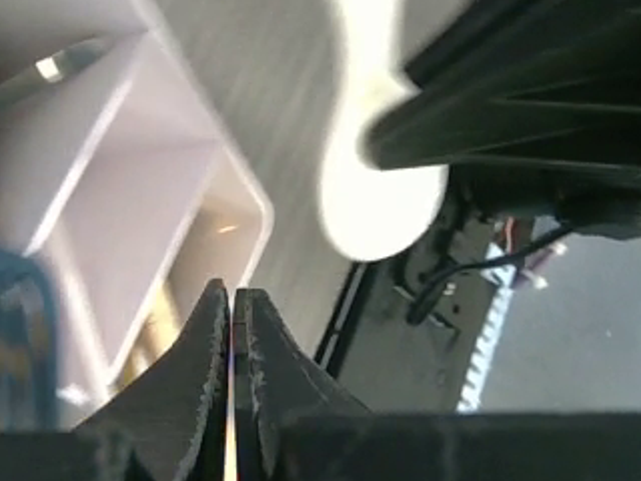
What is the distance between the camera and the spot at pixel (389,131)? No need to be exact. Roughly 0.20 m
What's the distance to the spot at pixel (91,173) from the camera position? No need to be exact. Roughly 0.27 m
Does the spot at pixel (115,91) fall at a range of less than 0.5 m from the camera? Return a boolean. True
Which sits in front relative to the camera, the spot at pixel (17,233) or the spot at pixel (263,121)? The spot at pixel (17,233)
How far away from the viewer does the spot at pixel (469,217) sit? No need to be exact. Roughly 0.50 m
